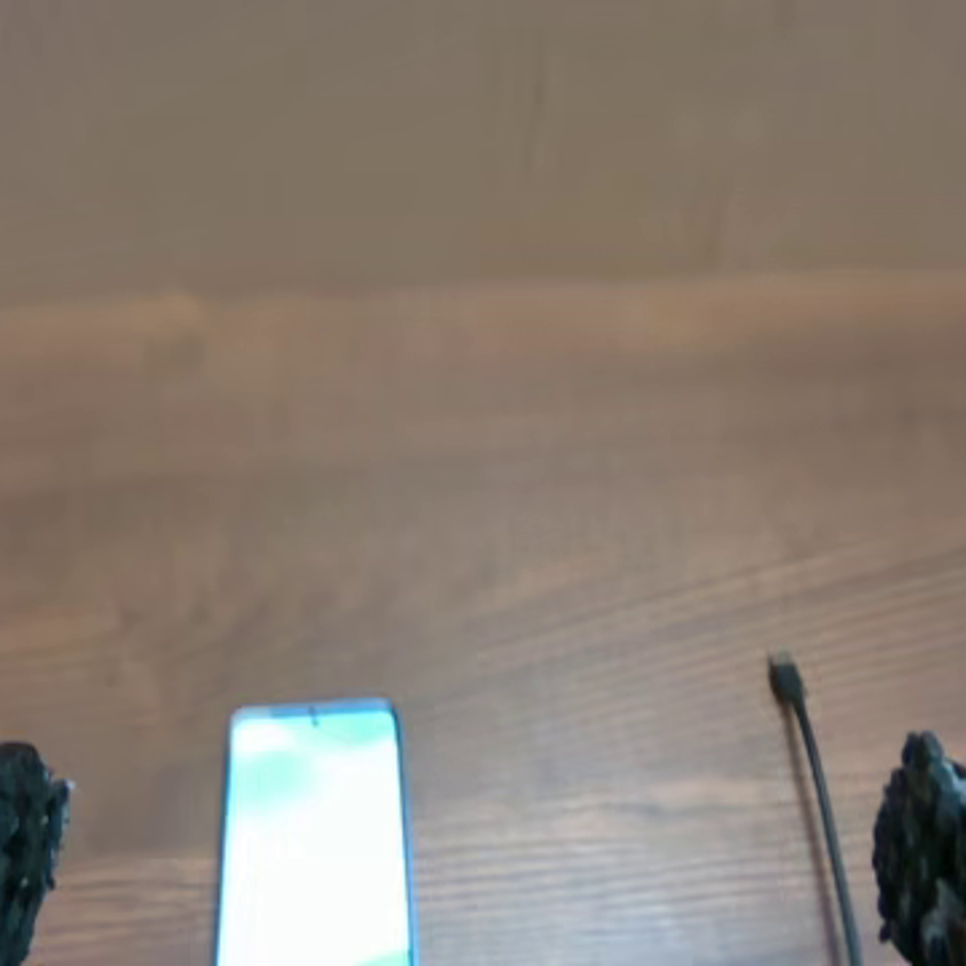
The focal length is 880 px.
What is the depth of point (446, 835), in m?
0.368
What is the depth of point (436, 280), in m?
0.614
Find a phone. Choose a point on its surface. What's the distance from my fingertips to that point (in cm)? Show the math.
Where the fingertips would meet: pixel (471, 793), depth ≈ 9.5 cm
Phone: pixel (312, 835), depth ≈ 35.5 cm
Forward = object depth - fingertip depth = 35.5 - 9.5 = 26.0 cm
Right of the fingertips ≈ -6.7 cm
Down from the fingertips ≈ 11.0 cm
Total distance = sqrt(forward^2 + right^2 + down^2) = sqrt(26.0^2 + (-6.7)^2 + 11.0^2) = 29.0 cm
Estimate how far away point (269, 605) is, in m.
0.435
